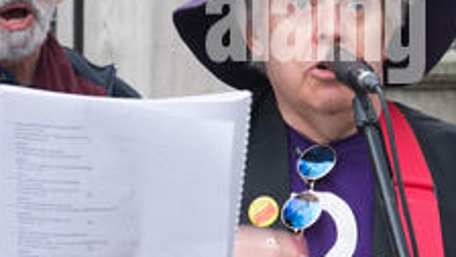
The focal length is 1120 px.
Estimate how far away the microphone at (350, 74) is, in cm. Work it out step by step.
Opposite edges: (334, 59), (380, 92)
Real size across the line of sight: about 10.7 cm
Apparent size = sqrt((380 - 334)^2 + (92 - 59)^2) = 57 px
Distance = focal length * real size / apparent size = 1120 * 10.7 / 57 = 210.2 cm
